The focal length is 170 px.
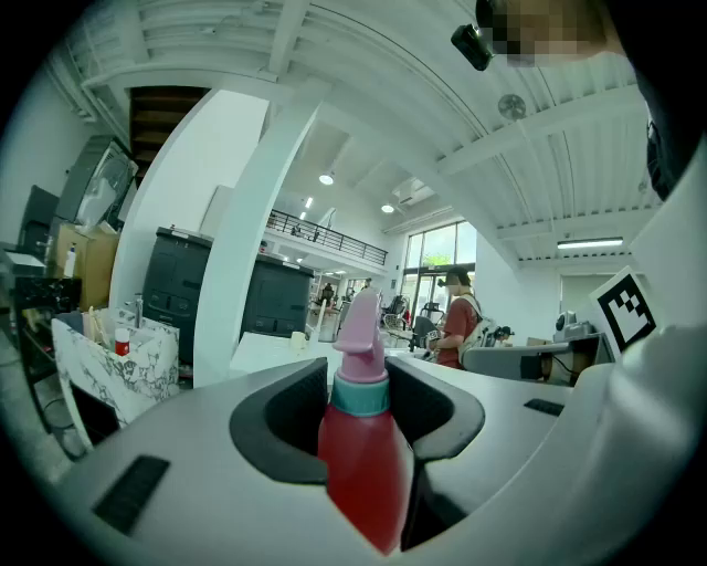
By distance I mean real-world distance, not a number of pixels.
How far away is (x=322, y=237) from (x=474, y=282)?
5698 mm

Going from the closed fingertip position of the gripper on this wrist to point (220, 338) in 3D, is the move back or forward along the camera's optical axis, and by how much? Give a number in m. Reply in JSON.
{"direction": "forward", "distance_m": 0.595}

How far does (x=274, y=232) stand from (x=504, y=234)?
652.0 cm

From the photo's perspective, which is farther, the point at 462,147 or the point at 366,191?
the point at 366,191

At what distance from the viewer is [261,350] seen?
78.1cm

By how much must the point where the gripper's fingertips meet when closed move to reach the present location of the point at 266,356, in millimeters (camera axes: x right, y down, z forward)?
(-447, 325, 630)

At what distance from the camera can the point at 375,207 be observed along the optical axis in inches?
279.41

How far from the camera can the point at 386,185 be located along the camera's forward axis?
5.531m

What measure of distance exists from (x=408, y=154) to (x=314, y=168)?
517.9 centimetres

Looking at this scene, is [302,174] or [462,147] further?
[302,174]

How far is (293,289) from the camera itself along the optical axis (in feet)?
4.005

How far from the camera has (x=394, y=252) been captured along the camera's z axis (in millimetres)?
7646

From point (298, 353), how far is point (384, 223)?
7.609 m

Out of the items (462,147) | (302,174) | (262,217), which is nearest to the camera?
(262,217)

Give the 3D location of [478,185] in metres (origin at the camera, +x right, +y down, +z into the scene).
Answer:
(1.646, -1.272, 1.723)

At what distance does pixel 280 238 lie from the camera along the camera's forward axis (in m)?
5.740

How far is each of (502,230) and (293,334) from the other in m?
3.608

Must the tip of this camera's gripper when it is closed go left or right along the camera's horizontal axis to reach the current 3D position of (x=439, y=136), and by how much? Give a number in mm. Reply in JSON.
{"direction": "right", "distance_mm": 879}

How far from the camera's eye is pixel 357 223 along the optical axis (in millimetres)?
7059

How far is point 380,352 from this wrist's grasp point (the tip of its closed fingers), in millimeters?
35

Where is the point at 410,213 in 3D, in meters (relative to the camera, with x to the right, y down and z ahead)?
(2.328, -2.803, 6.471)

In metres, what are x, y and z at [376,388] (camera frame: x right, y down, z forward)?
(0.011, 0.053, 0.074)

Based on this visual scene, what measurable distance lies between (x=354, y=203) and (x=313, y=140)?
118.55 inches

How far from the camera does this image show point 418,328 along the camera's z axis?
207.0 centimetres

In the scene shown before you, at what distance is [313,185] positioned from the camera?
18.927 feet

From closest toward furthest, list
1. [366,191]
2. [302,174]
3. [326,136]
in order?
1. [326,136]
2. [302,174]
3. [366,191]

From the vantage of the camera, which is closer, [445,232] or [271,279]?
[271,279]
